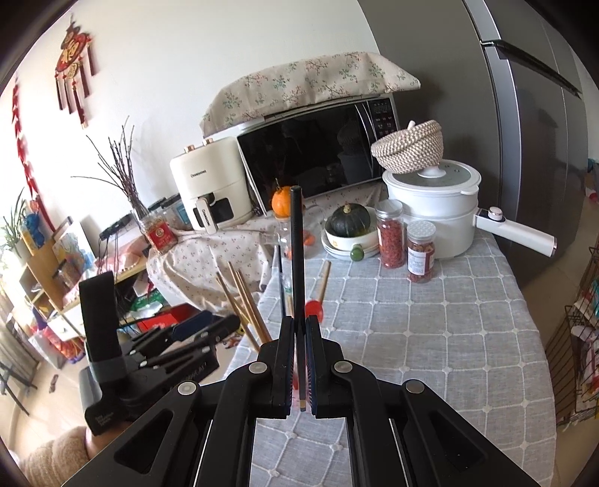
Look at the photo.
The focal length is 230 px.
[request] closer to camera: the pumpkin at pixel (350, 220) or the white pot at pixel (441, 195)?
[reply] That would be the white pot.
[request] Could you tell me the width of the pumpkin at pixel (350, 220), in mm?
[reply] roughly 103 millimeters
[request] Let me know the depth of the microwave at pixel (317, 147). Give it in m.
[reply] Roughly 0.568 meters.
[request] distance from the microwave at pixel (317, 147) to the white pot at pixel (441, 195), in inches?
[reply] The distance is about 14.0 inches.
